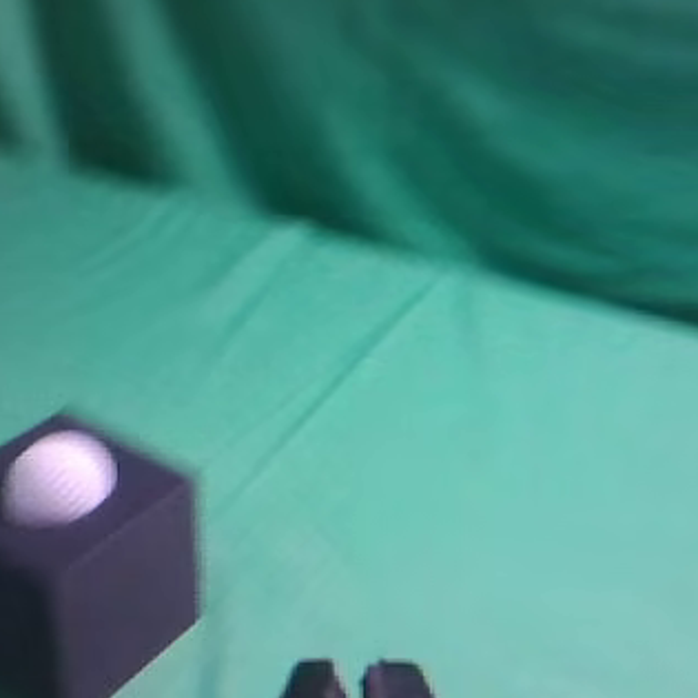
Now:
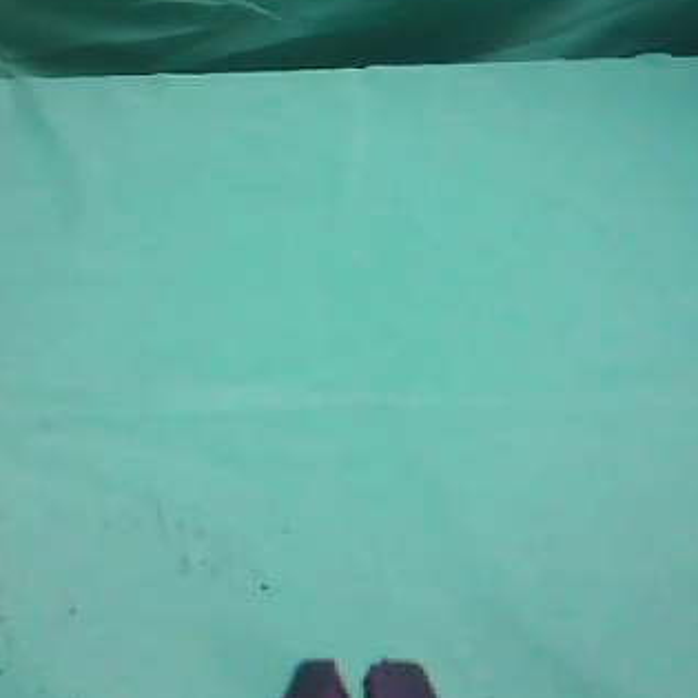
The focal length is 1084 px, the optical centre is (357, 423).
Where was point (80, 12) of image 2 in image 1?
[532, 230]
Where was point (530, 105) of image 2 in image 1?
out of view
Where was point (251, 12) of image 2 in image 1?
[683, 270]
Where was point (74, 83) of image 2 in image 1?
[508, 293]
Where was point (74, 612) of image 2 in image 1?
out of view
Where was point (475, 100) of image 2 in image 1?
out of view
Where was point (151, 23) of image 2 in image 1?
[590, 255]
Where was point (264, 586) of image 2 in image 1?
out of view
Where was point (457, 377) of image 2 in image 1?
out of view
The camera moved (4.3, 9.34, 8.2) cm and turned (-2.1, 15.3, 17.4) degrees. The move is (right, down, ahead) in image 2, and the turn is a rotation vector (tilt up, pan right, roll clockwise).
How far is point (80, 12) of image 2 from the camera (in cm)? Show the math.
In image 1: (532, 230)
Lens distortion: small
With the camera's turn undone = (532, 230) rotated by (2.1, -15.3, -17.4) degrees = (173, 189)
Shift in y = 189 - 12 = 177 px
Pixels from centre = 189 - 423 = -234 px
Depth = (focal length · move down - pixels from centre · move ahead) / shift = (1084 · 9.34 - (-234) · 8.2) / 177 = (10124.56 - (-1918.8)) / 177 = 12043.36 / 177 = 68.0 cm
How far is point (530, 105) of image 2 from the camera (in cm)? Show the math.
In image 1: out of view, so can't triangulate
Depth ≈ 59.4 cm
